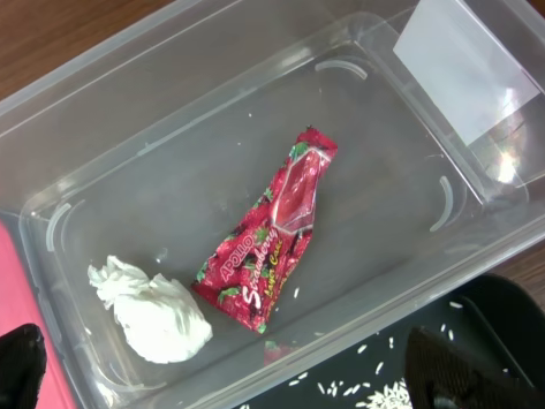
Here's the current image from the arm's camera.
- breadth of the red wrapper at (243, 274): 4 cm.
- the red wrapper at (243, 274) length: 13 cm.
- estimated depth of the red wrapper at (243, 274): 24 cm.
